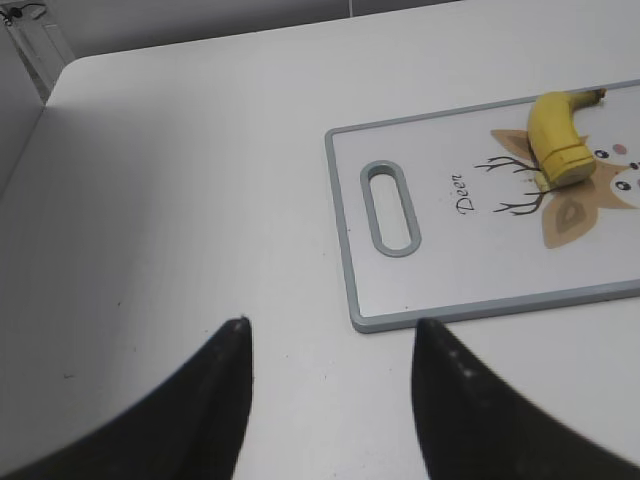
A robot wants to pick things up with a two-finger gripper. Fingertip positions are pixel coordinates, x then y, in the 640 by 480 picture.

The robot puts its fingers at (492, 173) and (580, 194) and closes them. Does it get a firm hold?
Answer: No

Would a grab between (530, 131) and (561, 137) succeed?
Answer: No

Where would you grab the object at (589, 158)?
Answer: [[515, 154], [579, 129]]

